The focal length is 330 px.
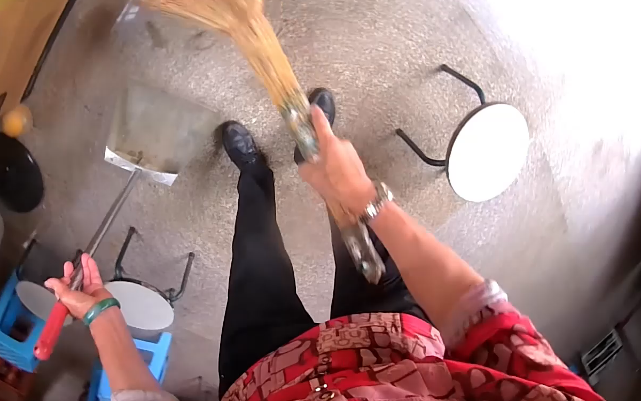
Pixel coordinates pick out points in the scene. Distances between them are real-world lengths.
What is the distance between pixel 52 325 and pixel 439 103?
1.111 metres

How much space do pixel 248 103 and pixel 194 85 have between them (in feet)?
0.536

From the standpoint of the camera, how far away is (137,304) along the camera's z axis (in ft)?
3.032

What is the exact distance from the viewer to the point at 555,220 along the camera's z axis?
1.431 metres

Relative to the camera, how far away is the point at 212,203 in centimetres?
107.7

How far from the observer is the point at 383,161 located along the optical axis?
1.064 meters

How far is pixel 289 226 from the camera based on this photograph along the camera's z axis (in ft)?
3.852

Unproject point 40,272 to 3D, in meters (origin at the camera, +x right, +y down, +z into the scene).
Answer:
(-1.266, 0.365, 1.092)

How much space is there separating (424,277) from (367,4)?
0.742 meters

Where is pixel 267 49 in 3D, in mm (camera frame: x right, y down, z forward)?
(-73, -230, 461)

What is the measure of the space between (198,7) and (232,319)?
56.4cm

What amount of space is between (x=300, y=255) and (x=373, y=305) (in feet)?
2.537

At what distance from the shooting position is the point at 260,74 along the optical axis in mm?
466

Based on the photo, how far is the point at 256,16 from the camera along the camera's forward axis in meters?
0.482

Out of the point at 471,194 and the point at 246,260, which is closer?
the point at 246,260

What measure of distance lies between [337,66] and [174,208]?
720 millimetres

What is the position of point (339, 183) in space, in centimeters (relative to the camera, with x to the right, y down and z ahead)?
(2.3, -2.1, 40.1)

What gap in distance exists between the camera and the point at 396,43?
2.806ft

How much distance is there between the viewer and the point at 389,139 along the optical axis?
3.387ft

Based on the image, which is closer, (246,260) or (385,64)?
(246,260)
